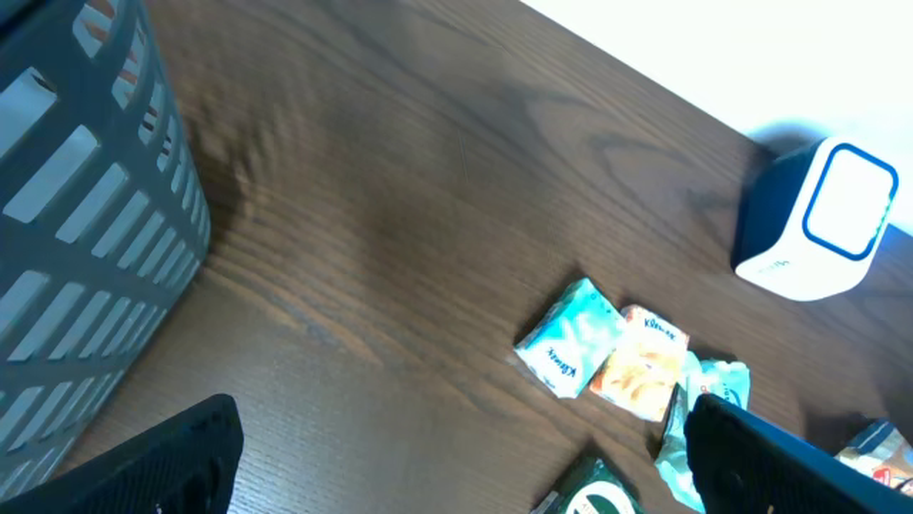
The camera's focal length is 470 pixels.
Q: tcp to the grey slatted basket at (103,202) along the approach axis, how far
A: 3.0 in
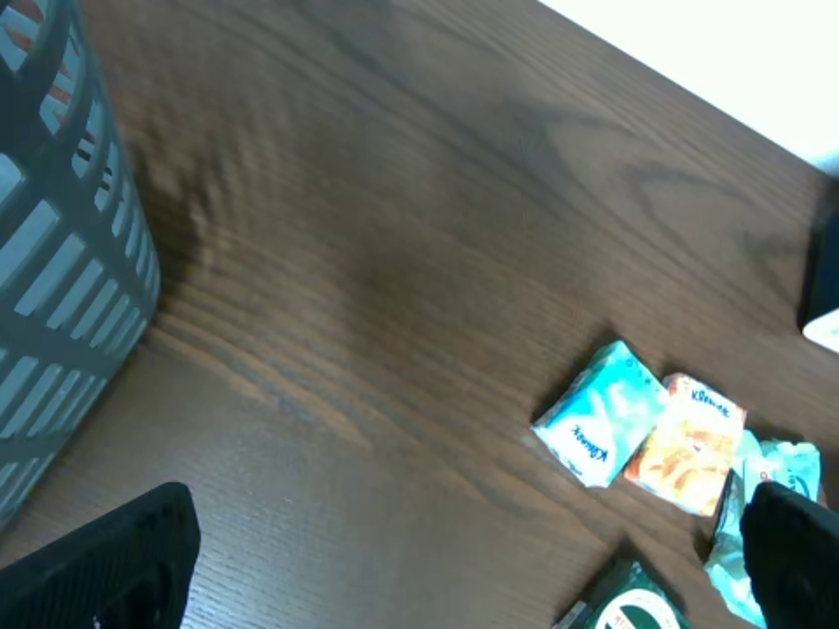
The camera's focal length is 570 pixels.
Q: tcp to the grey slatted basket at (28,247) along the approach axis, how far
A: 3.0 in
